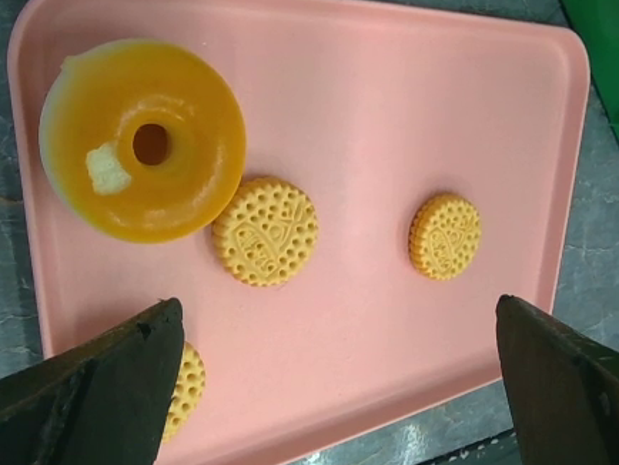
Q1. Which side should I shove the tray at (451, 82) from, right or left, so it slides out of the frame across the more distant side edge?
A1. right

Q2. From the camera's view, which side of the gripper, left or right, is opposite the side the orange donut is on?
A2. right

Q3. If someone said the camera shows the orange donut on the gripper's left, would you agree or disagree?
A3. agree

